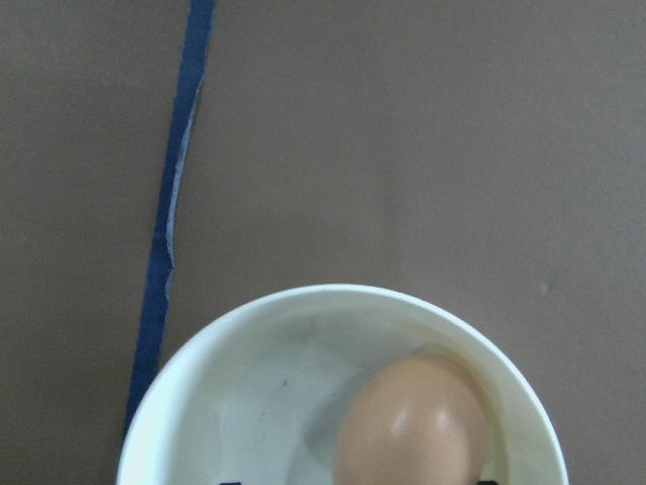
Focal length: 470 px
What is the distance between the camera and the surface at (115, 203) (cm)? 18.1 centimeters
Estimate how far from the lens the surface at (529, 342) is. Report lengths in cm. 17.3 centimeters
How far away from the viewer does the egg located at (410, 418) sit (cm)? 14.2 centimeters
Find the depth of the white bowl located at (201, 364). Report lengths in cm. 15.3 centimeters
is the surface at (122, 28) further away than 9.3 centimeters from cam Yes
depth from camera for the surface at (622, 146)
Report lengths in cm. 17.4 centimeters
